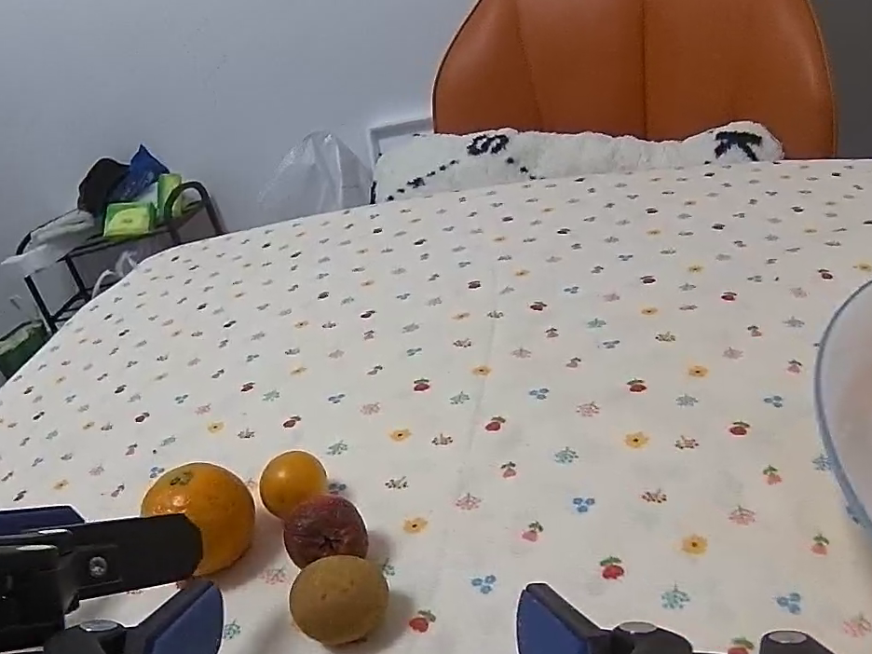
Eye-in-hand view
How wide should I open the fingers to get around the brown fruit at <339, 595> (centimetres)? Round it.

To grasp the brown fruit at <339, 595>, the gripper must open about 3cm.

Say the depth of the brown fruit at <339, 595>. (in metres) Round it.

The camera is separated from the brown fruit at <339, 595> by 0.18m.

